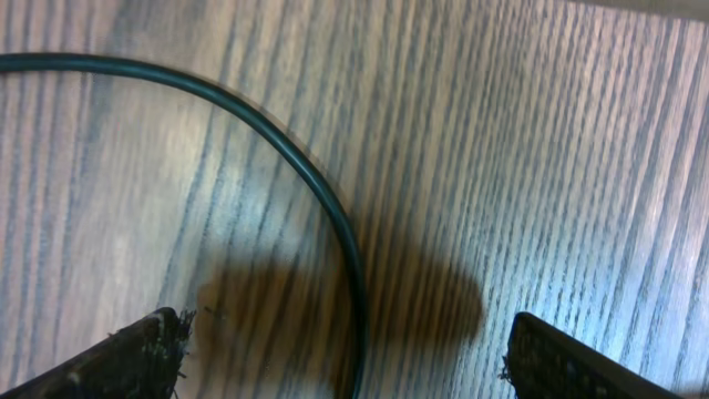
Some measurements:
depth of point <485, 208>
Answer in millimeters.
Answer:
107 millimeters
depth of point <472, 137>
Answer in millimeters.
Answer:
106 millimeters
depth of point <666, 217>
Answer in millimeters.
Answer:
107 millimeters
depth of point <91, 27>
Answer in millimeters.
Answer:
106 millimeters
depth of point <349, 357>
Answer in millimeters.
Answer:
108 millimeters
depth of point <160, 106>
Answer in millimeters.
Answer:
107 millimeters
